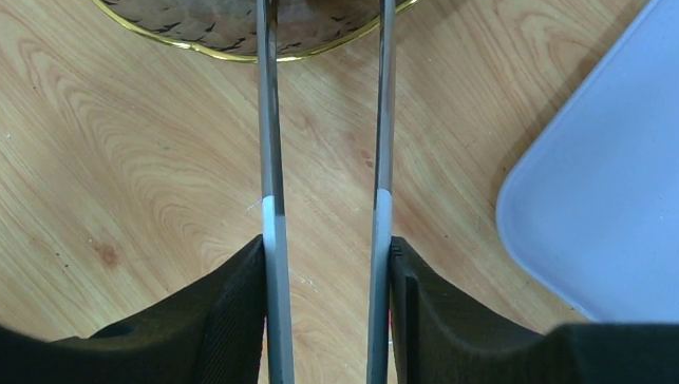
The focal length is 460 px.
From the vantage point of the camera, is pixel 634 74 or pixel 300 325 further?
pixel 300 325

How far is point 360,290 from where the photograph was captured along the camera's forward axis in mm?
247

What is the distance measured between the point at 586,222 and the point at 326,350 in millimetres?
153

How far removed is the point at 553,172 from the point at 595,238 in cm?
3.9

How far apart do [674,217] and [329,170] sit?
169 mm

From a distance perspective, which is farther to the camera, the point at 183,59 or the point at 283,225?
the point at 183,59

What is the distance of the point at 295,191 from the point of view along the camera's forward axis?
0.247 metres

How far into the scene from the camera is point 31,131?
0.272 m

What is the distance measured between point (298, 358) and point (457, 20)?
20.0cm

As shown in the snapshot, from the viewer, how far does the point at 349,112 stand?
0.775 ft

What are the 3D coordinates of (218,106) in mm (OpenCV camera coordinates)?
(-66, -47, 249)

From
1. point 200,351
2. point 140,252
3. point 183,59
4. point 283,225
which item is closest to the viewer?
point 200,351

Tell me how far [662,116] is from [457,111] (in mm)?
94

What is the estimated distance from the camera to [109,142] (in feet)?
0.865

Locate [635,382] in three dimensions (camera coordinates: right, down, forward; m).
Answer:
(0.021, 0.013, 0.031)

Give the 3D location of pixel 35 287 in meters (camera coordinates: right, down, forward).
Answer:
(-0.190, 0.060, 0.286)

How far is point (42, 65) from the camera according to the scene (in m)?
0.265

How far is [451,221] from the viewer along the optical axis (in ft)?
0.766

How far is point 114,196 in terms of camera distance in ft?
0.879

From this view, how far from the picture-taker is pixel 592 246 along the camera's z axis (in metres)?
0.220

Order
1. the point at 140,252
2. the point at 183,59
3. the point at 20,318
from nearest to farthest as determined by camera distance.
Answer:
the point at 183,59, the point at 140,252, the point at 20,318

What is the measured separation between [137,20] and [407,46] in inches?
5.07

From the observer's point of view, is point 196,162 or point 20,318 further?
point 20,318
